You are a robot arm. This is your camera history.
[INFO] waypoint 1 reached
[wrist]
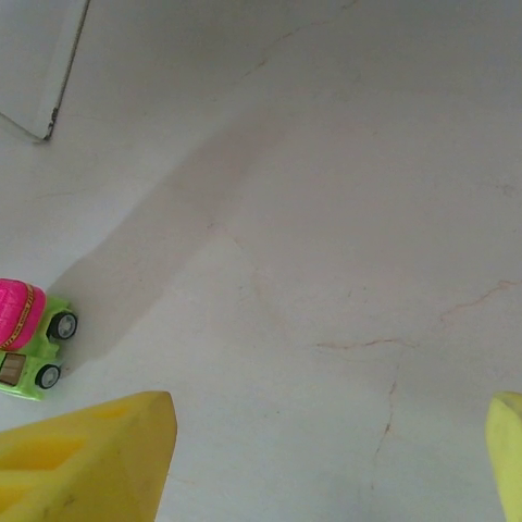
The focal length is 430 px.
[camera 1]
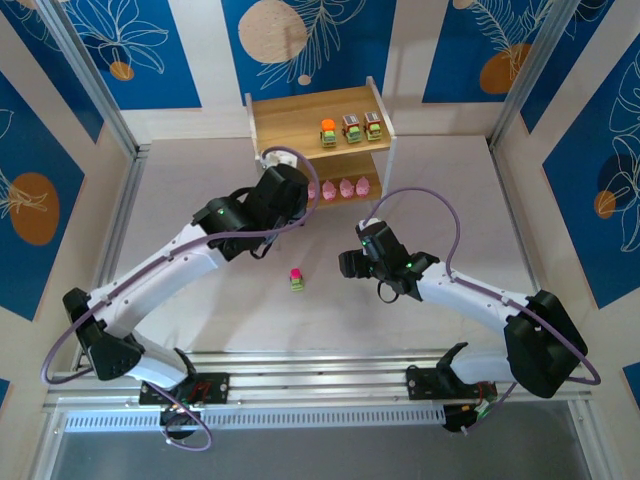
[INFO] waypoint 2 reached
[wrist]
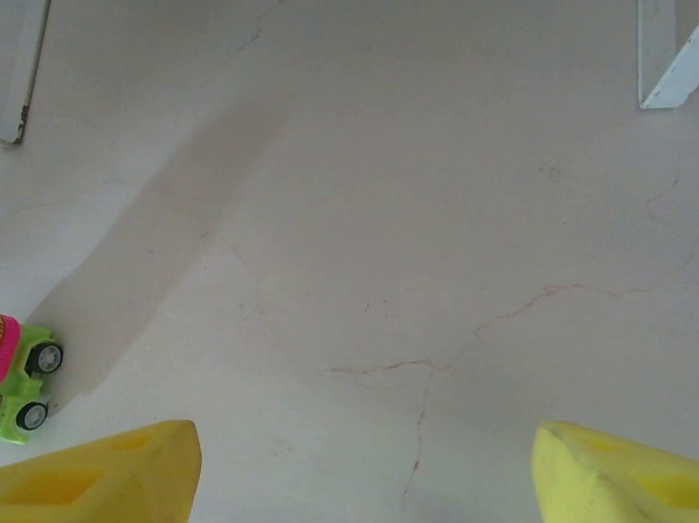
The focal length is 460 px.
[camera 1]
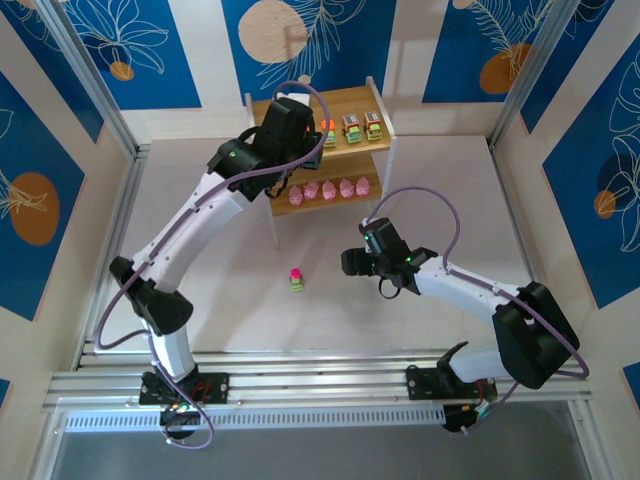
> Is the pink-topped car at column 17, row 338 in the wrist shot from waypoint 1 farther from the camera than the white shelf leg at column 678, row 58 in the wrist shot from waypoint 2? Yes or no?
yes
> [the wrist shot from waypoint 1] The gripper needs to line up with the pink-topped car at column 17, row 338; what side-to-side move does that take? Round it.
0.13 m to the left
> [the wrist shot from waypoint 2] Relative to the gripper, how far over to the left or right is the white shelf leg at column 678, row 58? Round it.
0.09 m to the right
